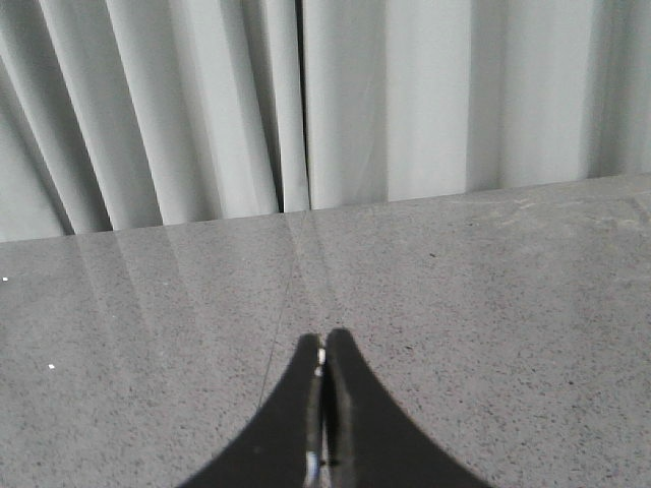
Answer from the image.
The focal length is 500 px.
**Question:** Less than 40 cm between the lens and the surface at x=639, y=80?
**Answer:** no

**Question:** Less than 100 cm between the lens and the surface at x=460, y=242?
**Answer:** yes

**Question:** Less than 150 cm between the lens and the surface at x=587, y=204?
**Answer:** yes

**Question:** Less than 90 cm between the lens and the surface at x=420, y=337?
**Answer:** yes

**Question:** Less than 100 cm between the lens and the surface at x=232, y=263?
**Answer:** yes

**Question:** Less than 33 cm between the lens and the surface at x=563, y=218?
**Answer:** no

